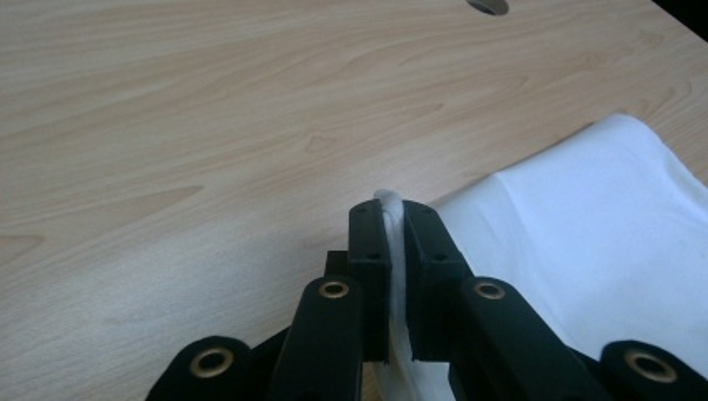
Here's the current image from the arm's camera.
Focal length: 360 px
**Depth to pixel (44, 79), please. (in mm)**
210

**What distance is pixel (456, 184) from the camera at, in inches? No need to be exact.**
9

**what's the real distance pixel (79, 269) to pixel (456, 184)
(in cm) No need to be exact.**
21

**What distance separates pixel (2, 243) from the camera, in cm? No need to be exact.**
16

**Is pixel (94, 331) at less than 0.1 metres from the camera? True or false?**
False

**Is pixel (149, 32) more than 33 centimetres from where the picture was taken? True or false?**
False

